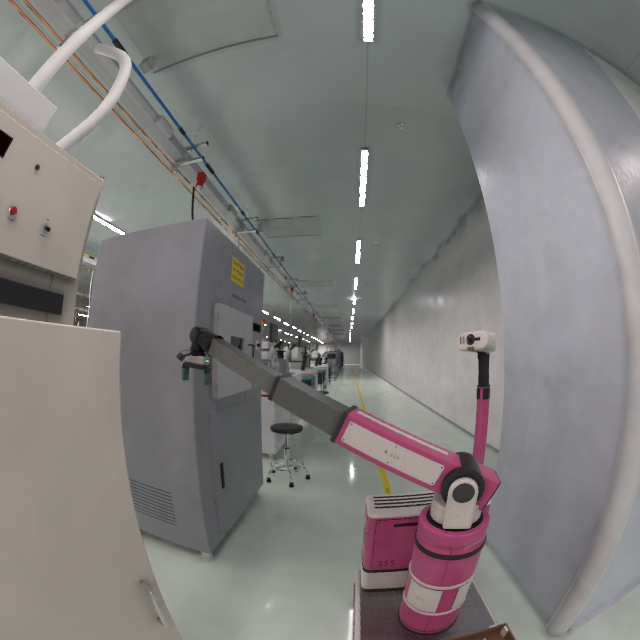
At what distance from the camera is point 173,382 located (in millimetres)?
1240

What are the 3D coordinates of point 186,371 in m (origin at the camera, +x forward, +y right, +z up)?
(1.053, -0.556, -0.215)

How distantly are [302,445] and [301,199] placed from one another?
347.2 cm

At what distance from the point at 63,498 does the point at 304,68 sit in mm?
2641

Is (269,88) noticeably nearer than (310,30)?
No

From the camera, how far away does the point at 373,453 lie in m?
0.69

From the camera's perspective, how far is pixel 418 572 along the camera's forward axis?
549 millimetres

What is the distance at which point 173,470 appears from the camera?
46.48 inches

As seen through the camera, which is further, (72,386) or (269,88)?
(269,88)

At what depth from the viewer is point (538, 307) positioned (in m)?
1.07

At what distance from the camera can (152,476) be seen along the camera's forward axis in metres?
1.19

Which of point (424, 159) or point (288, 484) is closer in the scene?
point (288, 484)

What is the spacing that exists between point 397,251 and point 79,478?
5.93 meters

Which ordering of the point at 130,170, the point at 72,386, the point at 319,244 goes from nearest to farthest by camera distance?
1. the point at 72,386
2. the point at 130,170
3. the point at 319,244

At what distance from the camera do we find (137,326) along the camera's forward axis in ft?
4.28

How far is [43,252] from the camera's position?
0.46 meters

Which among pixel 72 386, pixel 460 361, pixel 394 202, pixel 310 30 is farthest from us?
pixel 460 361

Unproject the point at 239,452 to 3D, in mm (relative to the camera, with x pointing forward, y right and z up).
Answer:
(1714, -556, -915)

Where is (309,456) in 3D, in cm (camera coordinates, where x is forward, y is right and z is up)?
(318.5, -13.1, -170.6)

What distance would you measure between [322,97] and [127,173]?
2582mm

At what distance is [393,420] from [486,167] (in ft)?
15.46

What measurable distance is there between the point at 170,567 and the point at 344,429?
1.46 meters

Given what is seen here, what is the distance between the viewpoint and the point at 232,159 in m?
2.71
